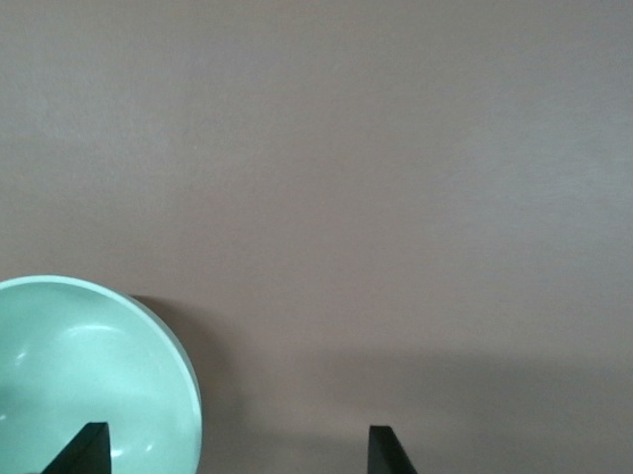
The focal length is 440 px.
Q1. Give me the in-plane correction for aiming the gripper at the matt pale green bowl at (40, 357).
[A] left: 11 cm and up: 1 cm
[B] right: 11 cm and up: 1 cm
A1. A

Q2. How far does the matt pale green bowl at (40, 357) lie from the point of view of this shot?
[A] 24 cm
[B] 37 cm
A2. A

